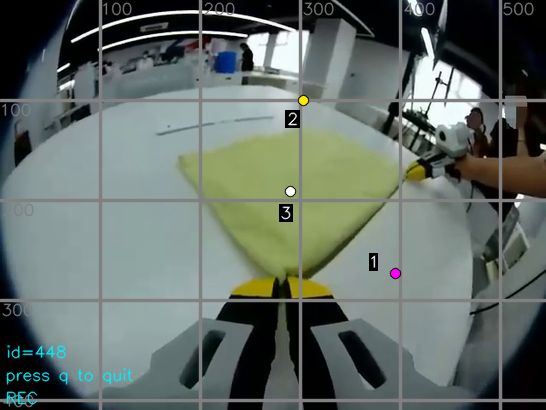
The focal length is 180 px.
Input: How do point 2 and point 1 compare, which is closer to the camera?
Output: point 1
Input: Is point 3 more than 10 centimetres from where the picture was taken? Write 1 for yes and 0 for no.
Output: 1
